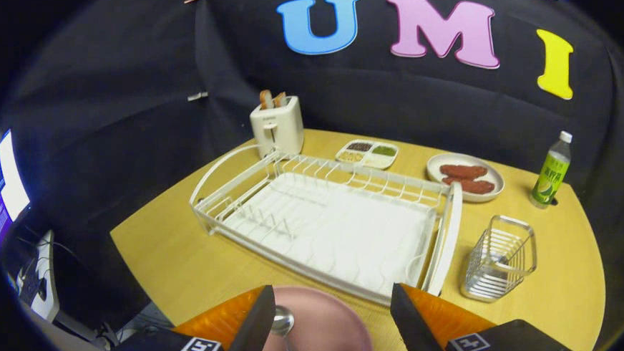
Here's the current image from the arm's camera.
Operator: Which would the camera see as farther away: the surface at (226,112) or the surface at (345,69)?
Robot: surface at (226,112)
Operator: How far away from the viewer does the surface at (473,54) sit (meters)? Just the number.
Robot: 0.485
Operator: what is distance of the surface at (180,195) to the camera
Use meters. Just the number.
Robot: 0.571
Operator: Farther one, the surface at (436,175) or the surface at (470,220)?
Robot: surface at (436,175)
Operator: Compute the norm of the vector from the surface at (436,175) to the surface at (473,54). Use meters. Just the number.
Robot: 0.470
